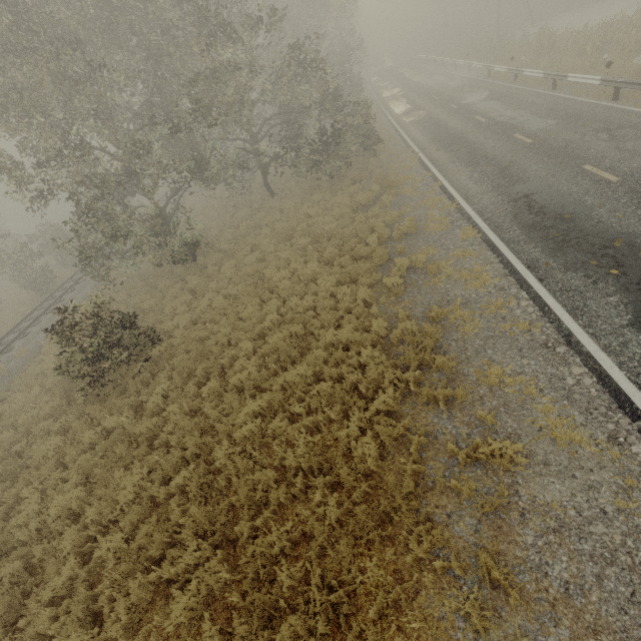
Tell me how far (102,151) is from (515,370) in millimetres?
16967

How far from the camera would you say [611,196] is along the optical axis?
871cm

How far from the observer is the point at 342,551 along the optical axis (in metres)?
4.97

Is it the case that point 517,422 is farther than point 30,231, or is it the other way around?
point 30,231

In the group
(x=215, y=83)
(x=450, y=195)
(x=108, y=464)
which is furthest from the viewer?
(x=215, y=83)

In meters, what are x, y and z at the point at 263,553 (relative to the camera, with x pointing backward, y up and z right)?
(-5.25, -3.81, -0.93)

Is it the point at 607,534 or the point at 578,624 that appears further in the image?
the point at 607,534

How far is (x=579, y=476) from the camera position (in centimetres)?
471

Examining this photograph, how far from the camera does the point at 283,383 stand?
7.82 m

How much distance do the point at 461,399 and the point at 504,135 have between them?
46.4 feet

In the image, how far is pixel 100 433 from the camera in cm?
925

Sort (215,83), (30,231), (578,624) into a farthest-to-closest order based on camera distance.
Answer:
(30,231)
(215,83)
(578,624)

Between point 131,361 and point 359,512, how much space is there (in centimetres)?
1029

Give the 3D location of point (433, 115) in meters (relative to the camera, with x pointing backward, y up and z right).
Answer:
(-21.53, 13.76, 7.57)

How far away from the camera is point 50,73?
390 inches

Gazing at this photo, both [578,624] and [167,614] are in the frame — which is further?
[167,614]

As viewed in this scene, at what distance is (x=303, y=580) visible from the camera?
5125 mm

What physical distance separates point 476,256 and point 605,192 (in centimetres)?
394

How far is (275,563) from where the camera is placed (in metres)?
5.45

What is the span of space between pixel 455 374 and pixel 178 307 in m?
10.8

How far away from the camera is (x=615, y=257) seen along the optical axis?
7156 millimetres

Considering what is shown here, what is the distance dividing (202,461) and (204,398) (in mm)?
2075
